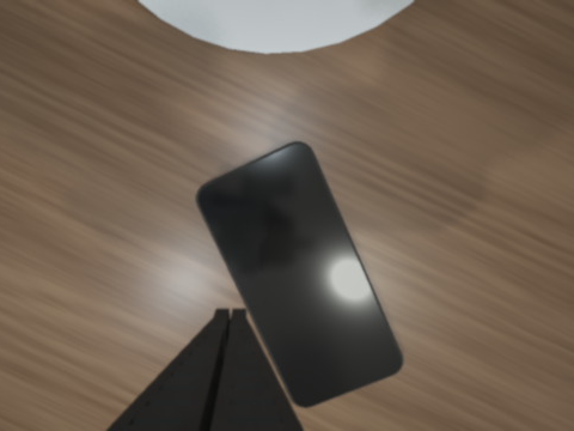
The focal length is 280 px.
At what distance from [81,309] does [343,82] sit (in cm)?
21.6

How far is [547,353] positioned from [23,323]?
0.335m

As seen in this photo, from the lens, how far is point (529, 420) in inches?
7.74

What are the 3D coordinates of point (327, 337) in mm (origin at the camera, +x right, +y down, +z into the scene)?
(23, 73, 172)

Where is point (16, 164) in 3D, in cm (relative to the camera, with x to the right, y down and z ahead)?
(-16.9, -3.2, 15.3)

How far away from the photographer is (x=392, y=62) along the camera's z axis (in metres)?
0.165

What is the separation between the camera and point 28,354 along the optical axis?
0.166m

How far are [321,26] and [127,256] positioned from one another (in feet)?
0.566

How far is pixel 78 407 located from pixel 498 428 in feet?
0.910

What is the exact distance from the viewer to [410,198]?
175 millimetres

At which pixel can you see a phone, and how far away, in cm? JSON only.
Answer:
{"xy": [300, 275], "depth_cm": 16.6}

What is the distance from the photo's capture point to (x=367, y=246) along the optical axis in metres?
0.176

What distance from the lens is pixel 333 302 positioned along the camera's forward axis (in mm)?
169

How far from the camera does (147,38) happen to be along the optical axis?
0.499ft

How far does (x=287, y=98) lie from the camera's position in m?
0.162
